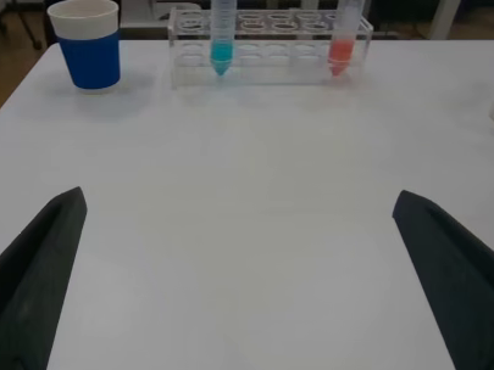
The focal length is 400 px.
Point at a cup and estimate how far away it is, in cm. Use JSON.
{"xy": [84, 18], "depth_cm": 41.1}
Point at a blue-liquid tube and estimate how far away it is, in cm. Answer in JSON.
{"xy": [222, 54], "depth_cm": 47.4}
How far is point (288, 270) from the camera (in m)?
0.286
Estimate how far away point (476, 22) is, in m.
2.896
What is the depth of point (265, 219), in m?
0.323
